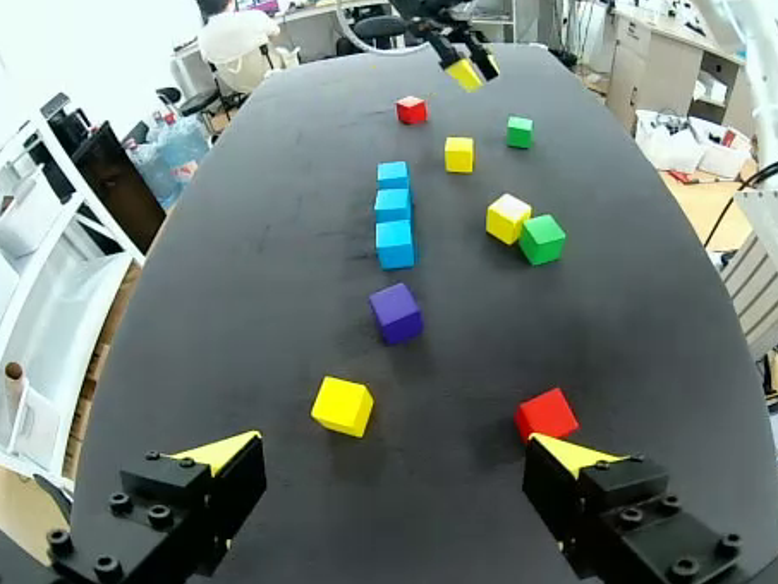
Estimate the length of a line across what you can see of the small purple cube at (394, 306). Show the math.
Physical size ≈ 4.1 cm
Edge pixels: (388, 288), (406, 338)
Size in pixels = √((406 − 388)² + (338 − 288)²) = 53 px
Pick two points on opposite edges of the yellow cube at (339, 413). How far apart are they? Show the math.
Physical size ≈ 3.5 cm
Edge pixels: (334, 431), (350, 382)
Size in pixels = √((350 − 334)² + (431 − 382)²) = 52 px
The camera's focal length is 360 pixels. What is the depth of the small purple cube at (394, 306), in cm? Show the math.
Depth = focal length × physical size ÷ size in pixels = 360 × 4.1 ÷ 53 = 27.8 cm
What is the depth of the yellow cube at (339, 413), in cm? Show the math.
Depth = focal length × physical size ÷ size in pixels = 360 × 3.5 ÷ 52 = 24.2 cm
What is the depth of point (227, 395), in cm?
27.5
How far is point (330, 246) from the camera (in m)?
0.353
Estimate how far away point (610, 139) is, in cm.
41.0
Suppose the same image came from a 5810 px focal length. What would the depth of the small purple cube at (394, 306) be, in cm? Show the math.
Depth = focal length × physical size ÷ size in pixels = 5810 × 4.1 ÷ 53 = 449.5 cm
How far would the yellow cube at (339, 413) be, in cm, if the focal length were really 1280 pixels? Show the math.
Depth = focal length × physical size ÷ size in pixels = 1280 × 3.5 ÷ 52 = 86.2 cm
